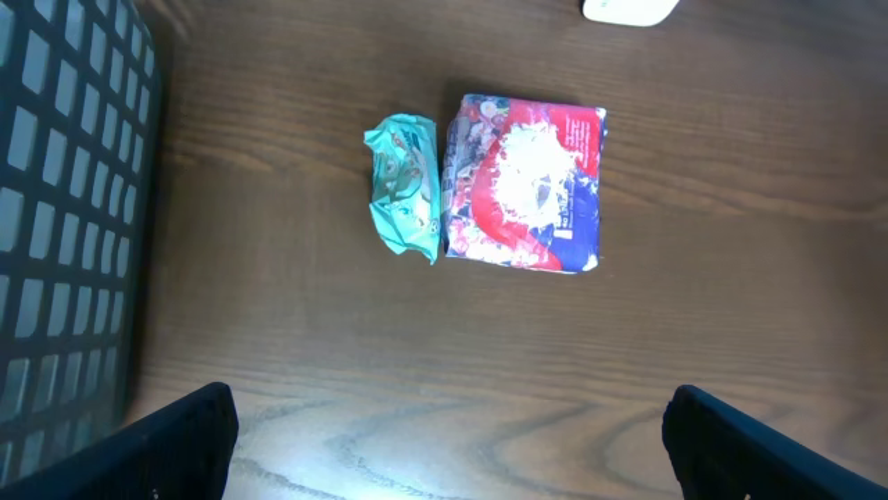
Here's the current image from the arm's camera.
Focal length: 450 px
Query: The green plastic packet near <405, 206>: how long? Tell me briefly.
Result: Estimated 10.7 centimetres.
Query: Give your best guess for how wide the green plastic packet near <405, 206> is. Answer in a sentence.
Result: That'd be about 5.2 centimetres.
